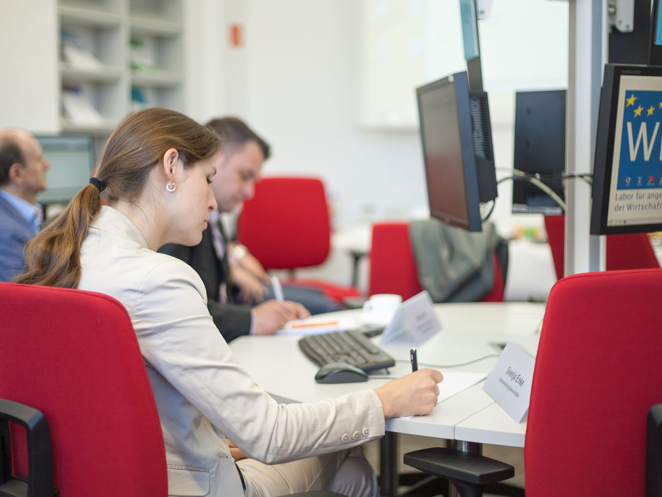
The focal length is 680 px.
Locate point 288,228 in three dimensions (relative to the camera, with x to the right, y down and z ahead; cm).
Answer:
(-23, -10, 360)

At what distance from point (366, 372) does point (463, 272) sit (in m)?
1.14

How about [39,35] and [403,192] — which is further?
[403,192]

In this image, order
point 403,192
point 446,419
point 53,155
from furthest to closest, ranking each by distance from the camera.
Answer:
point 403,192
point 53,155
point 446,419

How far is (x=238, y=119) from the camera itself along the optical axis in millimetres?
2528

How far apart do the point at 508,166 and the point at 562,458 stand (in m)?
3.21

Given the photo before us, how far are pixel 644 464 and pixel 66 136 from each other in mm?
3047

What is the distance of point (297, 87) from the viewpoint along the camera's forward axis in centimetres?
507

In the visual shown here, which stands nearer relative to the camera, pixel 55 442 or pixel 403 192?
pixel 55 442

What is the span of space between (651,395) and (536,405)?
166 mm

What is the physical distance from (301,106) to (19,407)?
4.27 meters

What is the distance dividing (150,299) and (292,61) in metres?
4.29

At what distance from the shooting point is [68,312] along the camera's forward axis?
0.96m

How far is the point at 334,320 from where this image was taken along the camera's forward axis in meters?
2.04

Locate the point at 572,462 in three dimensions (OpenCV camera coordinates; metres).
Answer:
(0.37, 0.32, 1.04)

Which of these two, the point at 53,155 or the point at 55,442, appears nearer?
the point at 55,442

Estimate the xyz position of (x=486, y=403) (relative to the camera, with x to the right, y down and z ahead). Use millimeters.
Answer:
(299, 298, 1322)

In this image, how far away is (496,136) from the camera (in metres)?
4.29

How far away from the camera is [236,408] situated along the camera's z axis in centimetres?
104

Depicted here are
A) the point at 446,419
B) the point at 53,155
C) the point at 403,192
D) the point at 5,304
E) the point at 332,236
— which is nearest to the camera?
the point at 5,304

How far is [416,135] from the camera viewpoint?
491 cm

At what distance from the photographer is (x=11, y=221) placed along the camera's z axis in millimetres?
2355

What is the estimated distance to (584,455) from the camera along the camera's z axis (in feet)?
3.41
